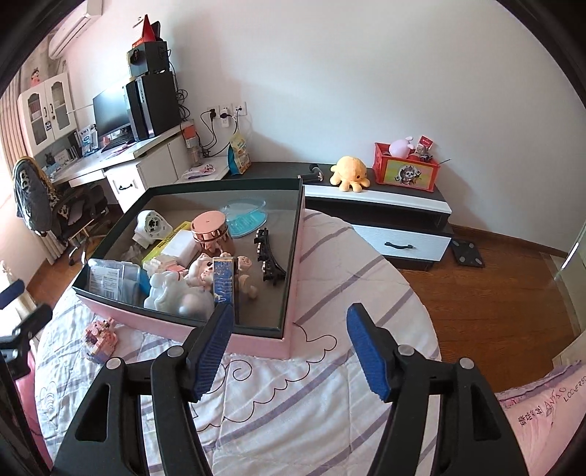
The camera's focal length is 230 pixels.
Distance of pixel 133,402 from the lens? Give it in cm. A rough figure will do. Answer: 5 cm
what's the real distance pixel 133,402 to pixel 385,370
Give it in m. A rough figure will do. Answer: 0.09 m
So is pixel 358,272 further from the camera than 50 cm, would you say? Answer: no
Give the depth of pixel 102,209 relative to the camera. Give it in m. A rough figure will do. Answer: 1.31 m
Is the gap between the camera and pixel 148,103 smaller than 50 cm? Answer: no
